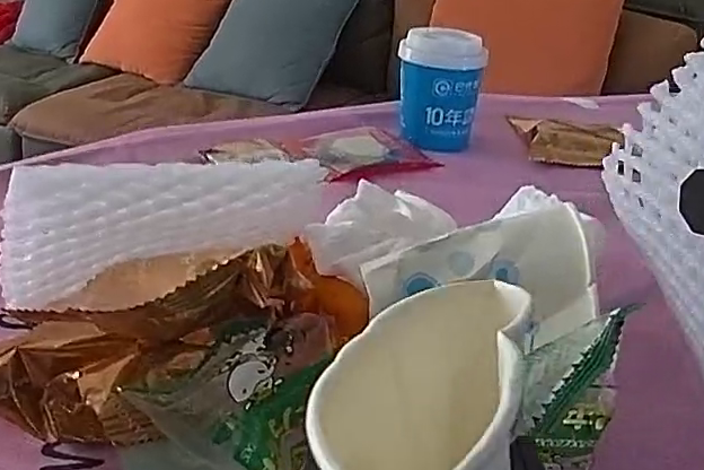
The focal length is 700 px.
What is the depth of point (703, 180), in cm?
15.1
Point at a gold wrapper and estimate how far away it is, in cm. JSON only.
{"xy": [95, 358], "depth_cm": 16.9}
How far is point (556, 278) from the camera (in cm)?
17.7
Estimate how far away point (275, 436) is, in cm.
15.4
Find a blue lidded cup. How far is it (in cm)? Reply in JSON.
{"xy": [440, 97], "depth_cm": 41.9}
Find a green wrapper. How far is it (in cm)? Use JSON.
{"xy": [244, 415], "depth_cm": 15.7}
